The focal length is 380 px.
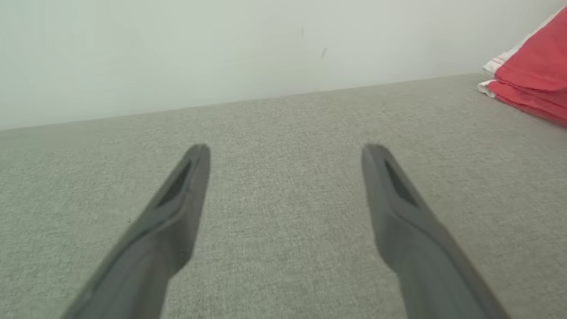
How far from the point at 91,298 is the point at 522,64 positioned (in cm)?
41.5

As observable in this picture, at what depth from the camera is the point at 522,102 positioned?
1.155 ft

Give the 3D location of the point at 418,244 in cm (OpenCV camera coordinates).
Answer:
(2.8, 1.7, 7.8)

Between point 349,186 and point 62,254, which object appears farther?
point 349,186

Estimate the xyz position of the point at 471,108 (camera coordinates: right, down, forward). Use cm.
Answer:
(18.2, -5.0, 36.3)

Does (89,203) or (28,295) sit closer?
(28,295)

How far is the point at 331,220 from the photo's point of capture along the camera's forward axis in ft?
0.77

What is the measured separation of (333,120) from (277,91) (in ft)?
0.79

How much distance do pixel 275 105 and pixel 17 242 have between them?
0.25 metres

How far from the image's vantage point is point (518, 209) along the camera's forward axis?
23.8 cm

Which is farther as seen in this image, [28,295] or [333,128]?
[333,128]

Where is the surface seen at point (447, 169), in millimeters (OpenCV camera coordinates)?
(120, 7, 275)

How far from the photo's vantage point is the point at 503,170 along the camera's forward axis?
0.27 metres

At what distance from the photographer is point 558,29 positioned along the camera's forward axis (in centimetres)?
34.4

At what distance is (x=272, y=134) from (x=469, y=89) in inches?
9.36

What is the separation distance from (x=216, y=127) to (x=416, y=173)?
17.6 cm

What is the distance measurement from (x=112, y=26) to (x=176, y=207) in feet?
1.54

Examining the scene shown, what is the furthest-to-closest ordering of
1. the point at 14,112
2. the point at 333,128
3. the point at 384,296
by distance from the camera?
the point at 14,112 > the point at 333,128 > the point at 384,296

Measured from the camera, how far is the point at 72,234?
22.8 cm

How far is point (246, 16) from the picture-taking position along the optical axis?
1.667ft

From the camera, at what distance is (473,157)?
0.940 ft

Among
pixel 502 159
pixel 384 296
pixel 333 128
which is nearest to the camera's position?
pixel 384 296

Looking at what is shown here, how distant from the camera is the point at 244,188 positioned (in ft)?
0.85
